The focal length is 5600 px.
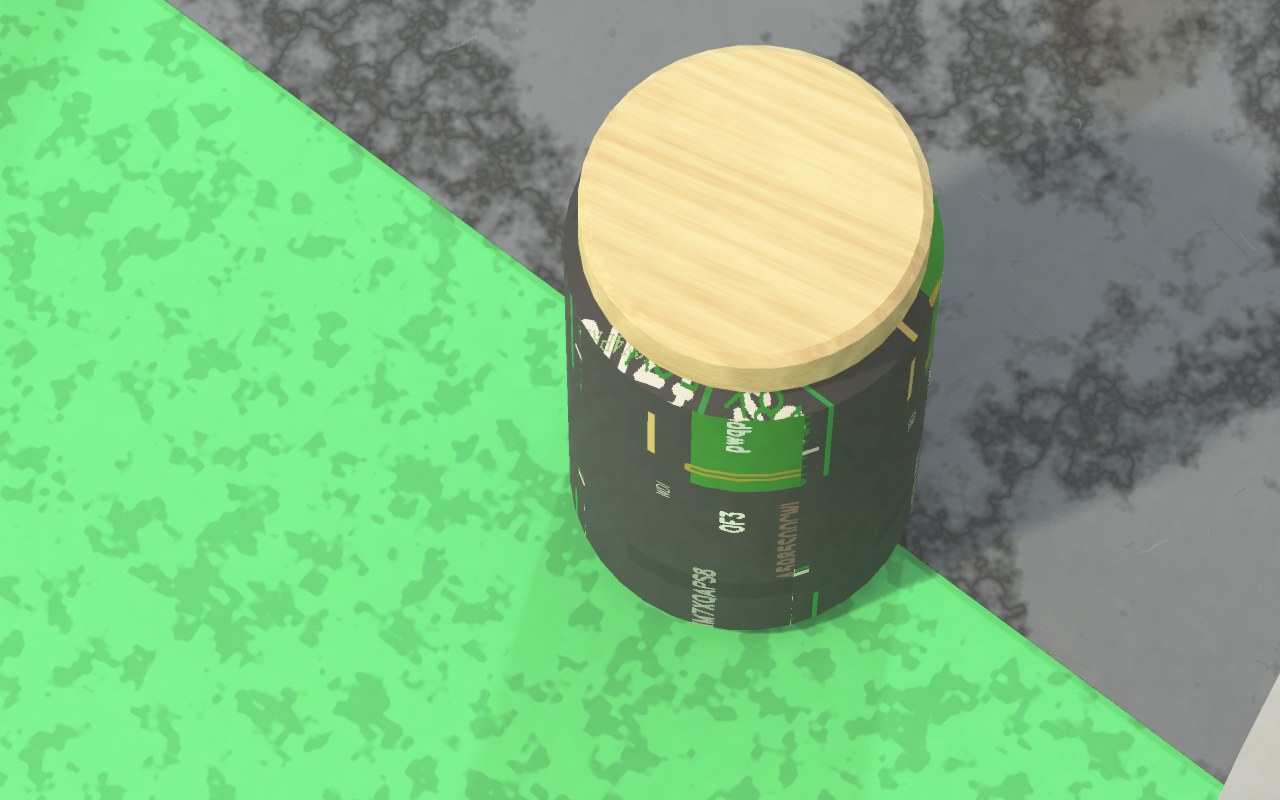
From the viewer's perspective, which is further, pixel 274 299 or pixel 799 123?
pixel 274 299

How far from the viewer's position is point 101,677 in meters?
1.15

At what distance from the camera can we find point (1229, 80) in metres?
1.20

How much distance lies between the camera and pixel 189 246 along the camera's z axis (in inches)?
46.84

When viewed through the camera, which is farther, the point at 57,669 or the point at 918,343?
the point at 57,669

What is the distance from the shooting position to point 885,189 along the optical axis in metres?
1.04

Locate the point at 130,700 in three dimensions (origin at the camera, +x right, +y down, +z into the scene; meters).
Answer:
(-0.105, 0.062, 1.150)

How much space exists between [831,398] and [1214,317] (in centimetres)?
16.2

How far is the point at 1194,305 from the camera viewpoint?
3.884 feet

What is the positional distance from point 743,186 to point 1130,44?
191mm

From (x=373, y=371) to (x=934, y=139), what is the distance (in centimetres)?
13.1

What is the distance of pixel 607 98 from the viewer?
3.945 ft

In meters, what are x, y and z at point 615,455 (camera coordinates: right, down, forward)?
(-0.005, 0.011, 1.091)

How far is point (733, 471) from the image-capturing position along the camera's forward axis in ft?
3.51

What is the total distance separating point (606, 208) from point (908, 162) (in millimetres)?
57

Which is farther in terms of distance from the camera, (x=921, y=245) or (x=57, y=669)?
(x=57, y=669)

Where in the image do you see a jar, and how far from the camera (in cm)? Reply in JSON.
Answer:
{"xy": [749, 335], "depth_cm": 103.0}

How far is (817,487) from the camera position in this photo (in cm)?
108.3
